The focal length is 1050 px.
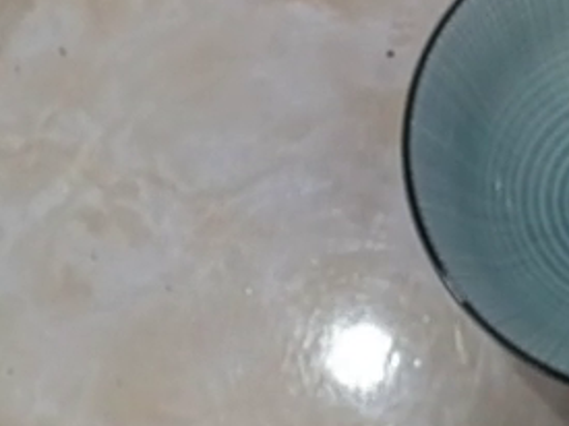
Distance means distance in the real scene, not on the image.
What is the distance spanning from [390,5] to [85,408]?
14.1cm

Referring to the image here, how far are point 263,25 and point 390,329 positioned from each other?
0.319 feet

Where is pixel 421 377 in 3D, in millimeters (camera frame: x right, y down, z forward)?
(35, 42, 266)

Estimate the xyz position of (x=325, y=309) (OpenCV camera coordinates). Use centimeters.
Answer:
(1.1, 2.5, 27.7)

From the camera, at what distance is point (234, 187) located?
293 mm

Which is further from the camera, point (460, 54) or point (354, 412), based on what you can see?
point (354, 412)

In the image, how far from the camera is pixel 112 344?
0.948ft

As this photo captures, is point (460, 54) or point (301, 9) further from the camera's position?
point (301, 9)

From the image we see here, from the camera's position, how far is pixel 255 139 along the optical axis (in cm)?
29.6

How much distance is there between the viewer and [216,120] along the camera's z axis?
0.301 metres

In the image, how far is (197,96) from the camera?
0.999 ft

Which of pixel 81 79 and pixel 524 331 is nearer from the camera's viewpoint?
pixel 524 331

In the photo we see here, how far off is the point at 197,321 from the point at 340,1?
0.100 meters

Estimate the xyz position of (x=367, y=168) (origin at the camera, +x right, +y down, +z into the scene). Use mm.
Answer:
(22, -12, 285)

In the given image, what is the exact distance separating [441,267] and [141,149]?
0.397 feet

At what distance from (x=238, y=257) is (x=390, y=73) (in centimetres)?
6.6

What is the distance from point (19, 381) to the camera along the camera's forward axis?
11.52 inches

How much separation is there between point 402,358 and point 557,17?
9.4cm

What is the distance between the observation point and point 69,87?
0.316 metres

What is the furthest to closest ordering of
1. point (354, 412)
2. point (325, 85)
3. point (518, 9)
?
point (325, 85) > point (354, 412) > point (518, 9)

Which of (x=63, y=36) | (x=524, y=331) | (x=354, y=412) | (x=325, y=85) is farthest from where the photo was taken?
(x=63, y=36)

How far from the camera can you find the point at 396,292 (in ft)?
0.897

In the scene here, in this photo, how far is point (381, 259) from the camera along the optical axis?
0.909ft
